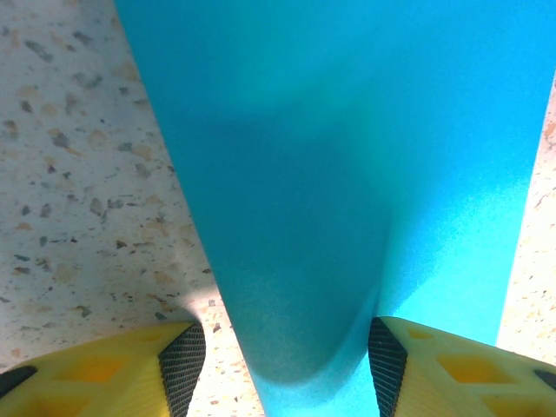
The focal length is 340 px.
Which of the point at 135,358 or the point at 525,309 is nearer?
the point at 135,358

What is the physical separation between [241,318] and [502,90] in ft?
0.28

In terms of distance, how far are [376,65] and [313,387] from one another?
3.80 inches

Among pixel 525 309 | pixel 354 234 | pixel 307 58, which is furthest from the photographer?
pixel 525 309

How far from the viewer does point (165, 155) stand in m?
0.07

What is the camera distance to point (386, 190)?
0.08 m

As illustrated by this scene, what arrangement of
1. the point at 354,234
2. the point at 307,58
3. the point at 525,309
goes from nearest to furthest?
the point at 307,58
the point at 354,234
the point at 525,309

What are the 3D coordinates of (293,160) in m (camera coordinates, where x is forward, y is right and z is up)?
(0.073, 0.003, 0.010)

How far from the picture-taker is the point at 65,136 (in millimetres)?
60

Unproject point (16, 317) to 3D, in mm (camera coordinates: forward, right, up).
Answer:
(74, -58, -24)

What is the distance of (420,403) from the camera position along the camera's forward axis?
0.06 m

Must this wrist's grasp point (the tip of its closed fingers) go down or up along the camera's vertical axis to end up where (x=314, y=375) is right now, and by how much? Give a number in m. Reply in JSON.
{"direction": "down", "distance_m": 0.019}

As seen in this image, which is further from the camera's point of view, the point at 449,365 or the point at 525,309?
the point at 525,309

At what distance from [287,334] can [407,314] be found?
0.04m

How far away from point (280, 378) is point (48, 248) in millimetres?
75

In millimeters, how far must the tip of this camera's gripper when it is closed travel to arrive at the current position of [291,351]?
11

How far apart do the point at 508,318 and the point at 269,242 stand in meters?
0.11

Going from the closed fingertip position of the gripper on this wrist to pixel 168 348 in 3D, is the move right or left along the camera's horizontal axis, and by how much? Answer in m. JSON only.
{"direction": "left", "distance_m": 0.025}

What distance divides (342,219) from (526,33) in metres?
0.06

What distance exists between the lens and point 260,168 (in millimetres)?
72

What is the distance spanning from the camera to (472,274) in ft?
0.35

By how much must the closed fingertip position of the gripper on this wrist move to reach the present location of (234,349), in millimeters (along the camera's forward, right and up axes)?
(4, -14, -6)

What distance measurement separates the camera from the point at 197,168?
6.9 cm

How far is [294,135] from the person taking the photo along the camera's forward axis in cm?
7.0

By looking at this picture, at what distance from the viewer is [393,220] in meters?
0.09

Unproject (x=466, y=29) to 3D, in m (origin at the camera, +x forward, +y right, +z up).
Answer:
(0.070, 0.039, 0.037)

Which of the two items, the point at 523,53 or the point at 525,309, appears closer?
the point at 523,53
